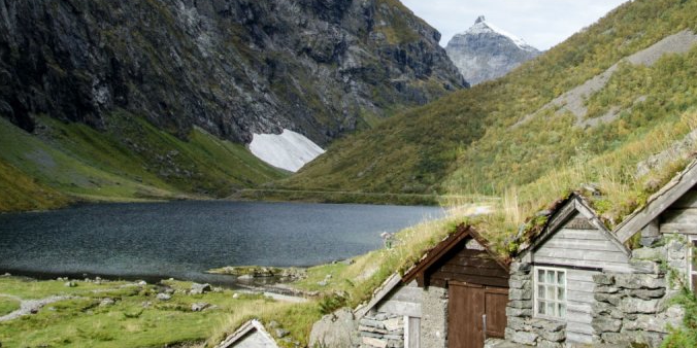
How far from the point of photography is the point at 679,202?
13.2m

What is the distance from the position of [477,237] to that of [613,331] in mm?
5846

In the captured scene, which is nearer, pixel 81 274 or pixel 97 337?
pixel 97 337

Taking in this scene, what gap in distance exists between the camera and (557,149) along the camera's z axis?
5553cm

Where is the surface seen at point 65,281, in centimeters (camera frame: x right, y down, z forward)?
(-2518, 964, 6216)

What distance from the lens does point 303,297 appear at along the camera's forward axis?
56734 millimetres

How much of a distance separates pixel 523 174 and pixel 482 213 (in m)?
37.4

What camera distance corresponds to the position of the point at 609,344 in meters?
14.2

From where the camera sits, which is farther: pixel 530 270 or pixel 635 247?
pixel 530 270

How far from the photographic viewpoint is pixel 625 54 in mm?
66686

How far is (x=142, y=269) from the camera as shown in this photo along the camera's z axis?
246 feet

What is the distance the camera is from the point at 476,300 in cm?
2006

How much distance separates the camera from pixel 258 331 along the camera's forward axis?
96.9 feet

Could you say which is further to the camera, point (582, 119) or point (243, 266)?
point (243, 266)

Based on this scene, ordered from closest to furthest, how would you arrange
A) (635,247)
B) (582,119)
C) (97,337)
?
(635,247) < (97,337) < (582,119)

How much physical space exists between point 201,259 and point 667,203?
7397cm

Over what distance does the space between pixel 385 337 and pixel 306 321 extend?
8246 mm

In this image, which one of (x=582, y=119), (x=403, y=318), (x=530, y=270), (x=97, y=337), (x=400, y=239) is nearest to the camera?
(x=530, y=270)

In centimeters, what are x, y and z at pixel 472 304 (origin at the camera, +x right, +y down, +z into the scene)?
(400, 415, 2018)

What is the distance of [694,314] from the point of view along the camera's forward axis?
21.2 ft

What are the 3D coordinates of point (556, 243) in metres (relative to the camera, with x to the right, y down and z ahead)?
(5.61, 1.88, 16.71)

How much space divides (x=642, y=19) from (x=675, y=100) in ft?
110

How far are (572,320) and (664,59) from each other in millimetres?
47472
